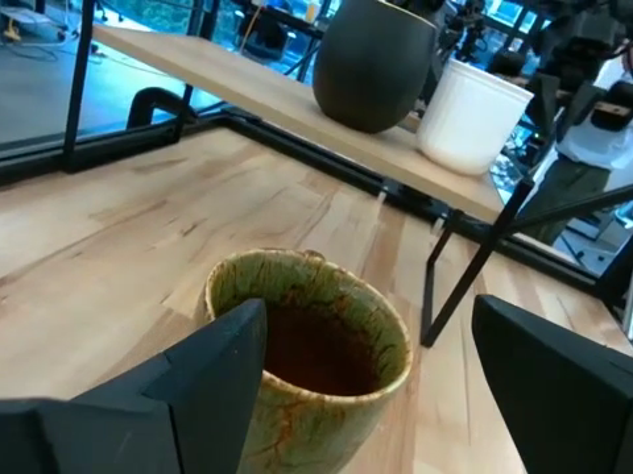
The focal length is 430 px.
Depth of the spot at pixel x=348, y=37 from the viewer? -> 36.4 centimetres
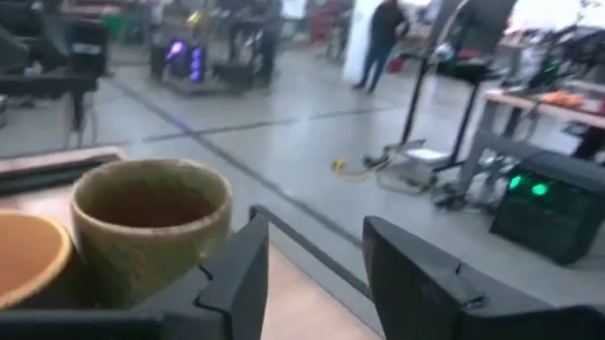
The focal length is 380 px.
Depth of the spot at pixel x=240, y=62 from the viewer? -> 479.6 centimetres
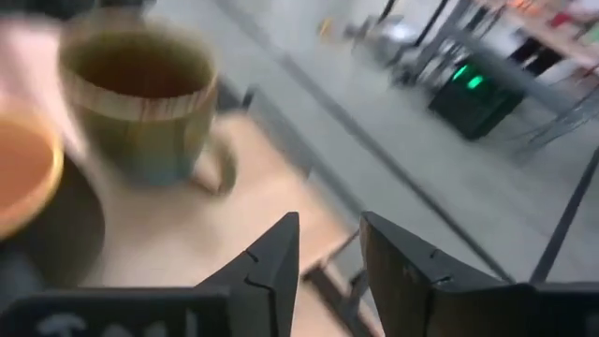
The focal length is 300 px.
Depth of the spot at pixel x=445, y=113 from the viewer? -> 265.0 centimetres
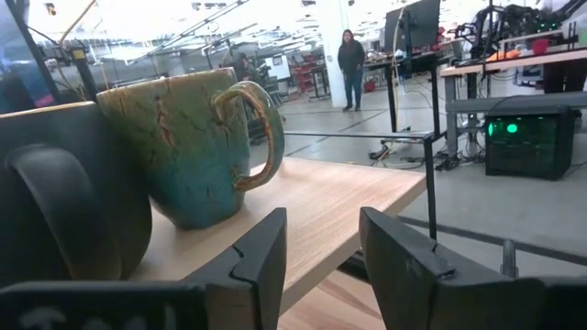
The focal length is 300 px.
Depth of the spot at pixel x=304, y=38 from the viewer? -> 530.5 centimetres
